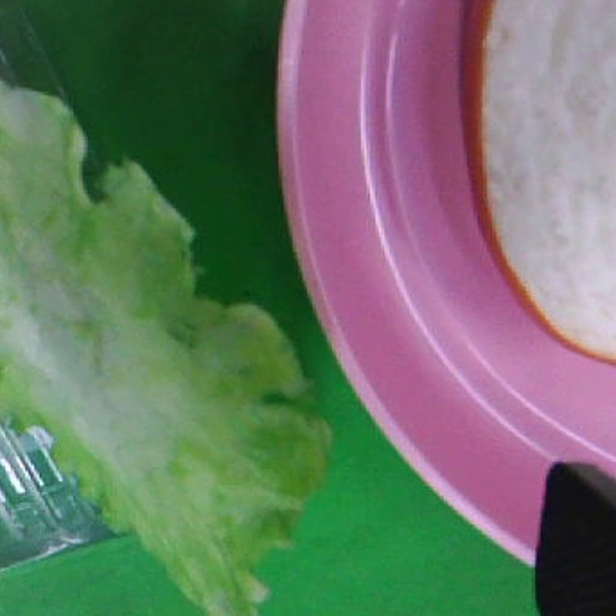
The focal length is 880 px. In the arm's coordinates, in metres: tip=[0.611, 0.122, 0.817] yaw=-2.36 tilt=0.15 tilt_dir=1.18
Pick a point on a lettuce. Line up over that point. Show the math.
Lettuce: pixel (169, 399)
Where the gripper would land: (306, 298)
Error right in the image ≈ -0.018 m
Error up in the image ≈ 0.004 m
Image right, in the arm's axes = (cos(yaw), sin(yaw)) = (cos(-2.36), sin(-2.36)) = (-0.710, -0.704)
Image up, in the arm's axes = (-sin(yaw), cos(yaw)) = (0.704, -0.710)
Move = error right × image right + error up × image up = -0.018 × (-0.710, -0.704) + 0.004 × (0.704, -0.710) = (0.016, 0.010) m
Goal = tip + move = (0.611, 0.122) + (0.016, 0.010) = (0.627, 0.132) m
Length of the move = √(0.016² + 0.010²) = 0.019 m
Lined up already (within 0.02 m)? 0.019 < 0.02, so yes
